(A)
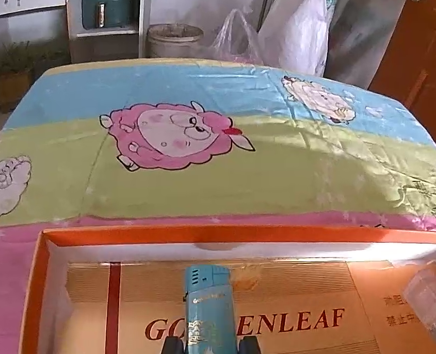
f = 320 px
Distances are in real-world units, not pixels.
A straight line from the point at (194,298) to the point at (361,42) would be 1.441 m long.
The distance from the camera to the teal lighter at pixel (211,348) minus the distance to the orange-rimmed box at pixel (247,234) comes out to -0.059 m.
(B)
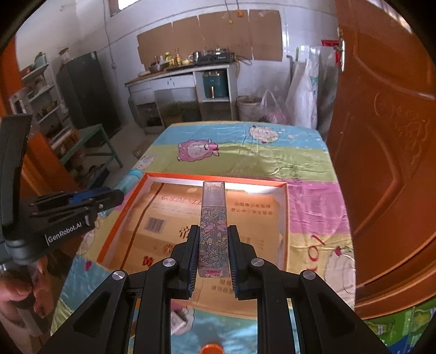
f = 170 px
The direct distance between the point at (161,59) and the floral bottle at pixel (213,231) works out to 2.287 m.
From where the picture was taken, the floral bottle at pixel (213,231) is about 0.113 m away.
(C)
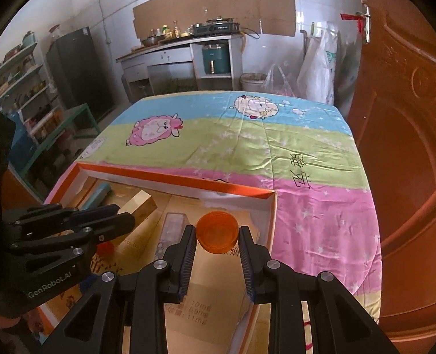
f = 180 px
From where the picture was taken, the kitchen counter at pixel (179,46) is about 1.162 m away.
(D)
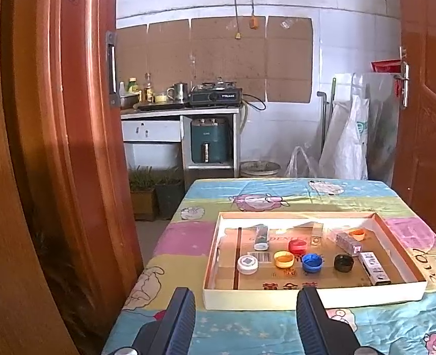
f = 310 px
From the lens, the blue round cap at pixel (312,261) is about 0.439 m away.
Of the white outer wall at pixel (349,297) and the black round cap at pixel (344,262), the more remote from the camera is the black round cap.
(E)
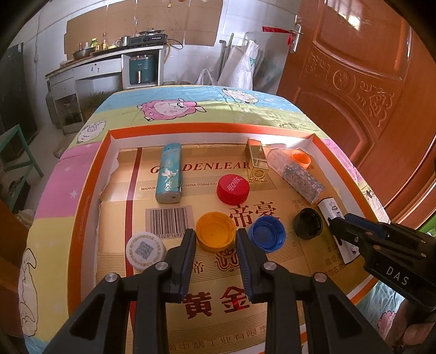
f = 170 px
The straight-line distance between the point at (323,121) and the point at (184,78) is 1.582 m.
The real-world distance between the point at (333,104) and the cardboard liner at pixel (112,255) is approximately 0.785 m.
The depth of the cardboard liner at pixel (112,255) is 0.102 m.
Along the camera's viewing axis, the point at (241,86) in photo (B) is 1.695 m out.
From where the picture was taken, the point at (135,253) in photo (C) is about 0.150 m away.
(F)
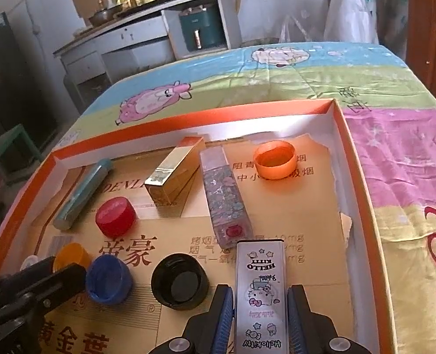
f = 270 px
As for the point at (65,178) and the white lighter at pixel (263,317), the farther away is the point at (65,178).
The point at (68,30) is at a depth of 1.907 m.
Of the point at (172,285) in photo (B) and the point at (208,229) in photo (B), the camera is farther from the point at (208,229) in photo (B).
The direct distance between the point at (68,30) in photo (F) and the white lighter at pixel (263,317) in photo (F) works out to 2.680 m.
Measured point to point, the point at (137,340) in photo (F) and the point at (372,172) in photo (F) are 0.187 m apart.
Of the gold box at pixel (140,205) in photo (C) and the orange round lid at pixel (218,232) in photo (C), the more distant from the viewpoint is the gold box.
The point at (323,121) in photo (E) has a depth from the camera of 0.598 m.
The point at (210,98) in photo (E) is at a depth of 0.357 m.
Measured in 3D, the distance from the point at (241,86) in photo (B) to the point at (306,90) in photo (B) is 0.947 m.
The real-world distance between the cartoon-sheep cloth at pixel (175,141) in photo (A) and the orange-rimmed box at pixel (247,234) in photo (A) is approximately 0.127 m.
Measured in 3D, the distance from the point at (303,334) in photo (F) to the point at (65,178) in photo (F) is 0.303 m.
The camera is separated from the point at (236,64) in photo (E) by 1.082 m.
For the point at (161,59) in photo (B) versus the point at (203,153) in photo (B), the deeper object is the point at (161,59) in photo (B).
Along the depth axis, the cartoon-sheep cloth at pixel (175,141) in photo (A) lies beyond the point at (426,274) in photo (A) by 0.115 m.
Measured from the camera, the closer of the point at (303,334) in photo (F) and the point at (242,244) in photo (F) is the point at (303,334) in photo (F).
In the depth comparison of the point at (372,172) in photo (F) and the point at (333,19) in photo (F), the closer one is the point at (372,172) in photo (F).
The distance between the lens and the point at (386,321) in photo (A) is 0.164 m.
